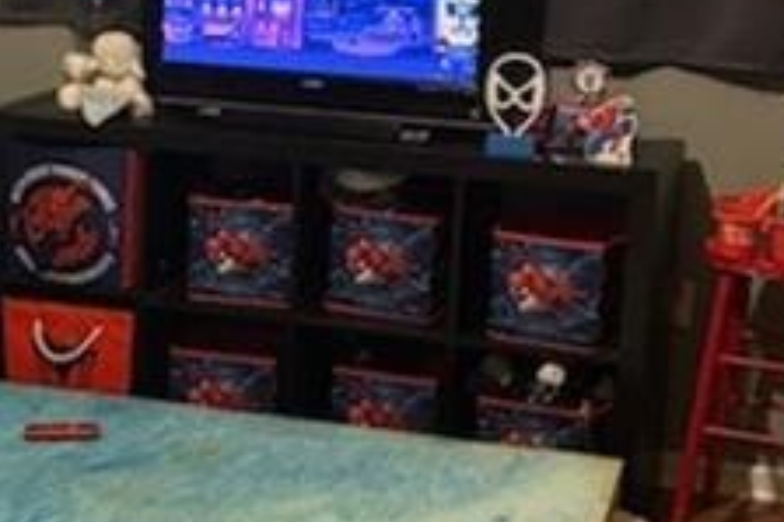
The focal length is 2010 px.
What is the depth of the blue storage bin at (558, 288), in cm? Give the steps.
Endpoints: (487, 288), (611, 288)
True span: about 25.1 cm
Span in pixels = 611 - 487 = 124 px
Distance = focal length * true span / span in pixels = 2010 * 25.1 / 124 = 406.9 cm
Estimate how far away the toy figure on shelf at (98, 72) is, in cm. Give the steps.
Endpoints: (104, 29), (104, 125)
True span: about 20.8 cm
Span in pixels = 125 - 29 = 96 px
Distance = focal length * true span / span in pixels = 2010 * 20.8 / 96 = 435.5 cm
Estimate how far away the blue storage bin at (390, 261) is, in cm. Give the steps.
Endpoints: (383, 199), (383, 320)
True span: about 25.5 cm
Span in pixels = 320 - 199 = 121 px
Distance = focal length * true span / span in pixels = 2010 * 25.5 / 121 = 423.6 cm
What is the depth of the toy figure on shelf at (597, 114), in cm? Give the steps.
Endpoints: (591, 62), (591, 165)
True span: about 20.7 cm
Span in pixels = 165 - 62 = 103 px
Distance = focal length * true span / span in pixels = 2010 * 20.7 / 103 = 404.0 cm
